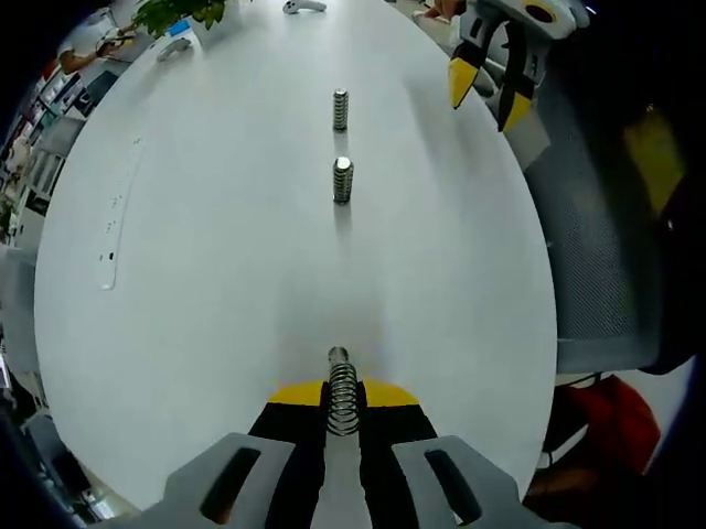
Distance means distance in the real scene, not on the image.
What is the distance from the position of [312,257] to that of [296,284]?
0.093 ft

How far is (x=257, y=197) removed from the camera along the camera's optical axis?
0.704 feet

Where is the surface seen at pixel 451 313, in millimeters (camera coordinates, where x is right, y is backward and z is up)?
(98, -201, -36)

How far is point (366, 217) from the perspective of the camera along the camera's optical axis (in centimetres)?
21.4

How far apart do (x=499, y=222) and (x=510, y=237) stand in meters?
0.02

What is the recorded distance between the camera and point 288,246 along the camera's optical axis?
20.7 centimetres

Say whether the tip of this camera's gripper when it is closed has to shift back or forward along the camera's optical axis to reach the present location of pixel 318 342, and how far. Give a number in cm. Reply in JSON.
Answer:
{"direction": "forward", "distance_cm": 7.8}

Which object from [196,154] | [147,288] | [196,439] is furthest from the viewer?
[196,154]

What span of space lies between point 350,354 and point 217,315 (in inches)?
5.02

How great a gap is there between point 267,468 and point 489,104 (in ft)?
1.57

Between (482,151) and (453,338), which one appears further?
(482,151)

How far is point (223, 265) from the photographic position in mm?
202

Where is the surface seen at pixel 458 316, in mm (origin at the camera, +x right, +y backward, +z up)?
(106, -201, -39)

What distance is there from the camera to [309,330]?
19.5 cm

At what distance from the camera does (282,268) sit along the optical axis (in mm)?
204

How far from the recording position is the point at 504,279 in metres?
0.21

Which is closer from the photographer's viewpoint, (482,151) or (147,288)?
(147,288)

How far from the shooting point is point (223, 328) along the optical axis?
19.2cm

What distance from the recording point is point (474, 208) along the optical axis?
0.723 ft

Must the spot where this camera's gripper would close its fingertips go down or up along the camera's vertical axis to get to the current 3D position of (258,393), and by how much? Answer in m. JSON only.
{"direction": "down", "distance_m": 0.050}

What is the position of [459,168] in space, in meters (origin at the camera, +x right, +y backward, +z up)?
(0.132, -0.229, 0.125)

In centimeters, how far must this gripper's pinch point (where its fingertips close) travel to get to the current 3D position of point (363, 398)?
3.1

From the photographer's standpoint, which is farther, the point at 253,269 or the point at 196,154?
the point at 196,154

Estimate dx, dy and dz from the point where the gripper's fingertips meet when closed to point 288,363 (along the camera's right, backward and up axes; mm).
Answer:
(-54, -74, -18)

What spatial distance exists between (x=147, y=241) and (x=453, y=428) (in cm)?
40.1

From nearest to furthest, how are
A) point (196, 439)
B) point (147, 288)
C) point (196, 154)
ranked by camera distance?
point (196, 439) < point (147, 288) < point (196, 154)

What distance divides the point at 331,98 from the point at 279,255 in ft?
0.72
